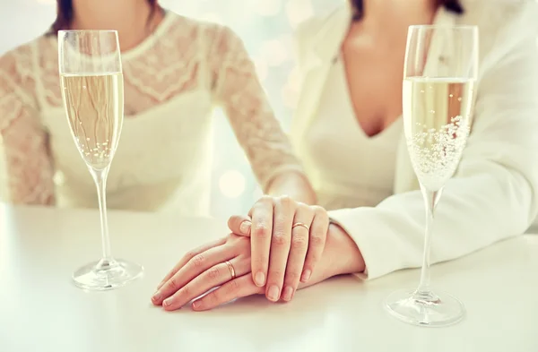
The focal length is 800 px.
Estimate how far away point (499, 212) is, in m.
0.789
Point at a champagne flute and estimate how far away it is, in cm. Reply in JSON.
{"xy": [437, 143], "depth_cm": 60.9}
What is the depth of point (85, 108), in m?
0.665
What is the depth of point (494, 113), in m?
0.888
